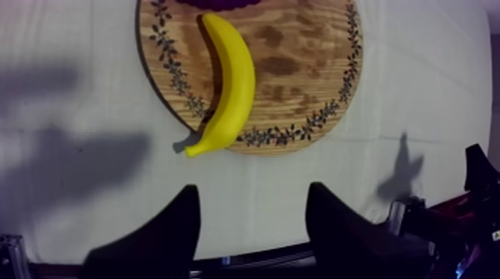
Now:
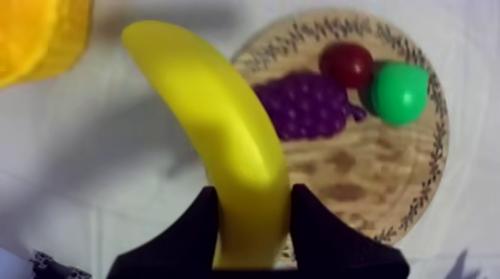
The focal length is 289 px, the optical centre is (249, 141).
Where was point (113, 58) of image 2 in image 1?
out of view
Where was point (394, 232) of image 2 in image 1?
[337, 105]
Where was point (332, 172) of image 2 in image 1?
[264, 46]
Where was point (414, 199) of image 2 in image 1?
[345, 72]
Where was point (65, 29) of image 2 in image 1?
out of view
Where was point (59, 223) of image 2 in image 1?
out of view
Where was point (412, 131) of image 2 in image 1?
[326, 11]
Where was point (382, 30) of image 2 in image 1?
out of view
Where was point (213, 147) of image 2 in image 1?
moved
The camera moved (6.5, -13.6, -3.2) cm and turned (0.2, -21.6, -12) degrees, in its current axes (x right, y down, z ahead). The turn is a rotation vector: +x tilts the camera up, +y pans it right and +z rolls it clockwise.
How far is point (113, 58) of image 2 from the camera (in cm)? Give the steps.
Same point in image 1: out of view, so can't triangulate
Depth: about 30.5 cm
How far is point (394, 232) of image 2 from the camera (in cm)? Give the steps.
Same point in image 1: (337, 105)
Lens distortion: too large to triangulate
Depth: about 35.3 cm
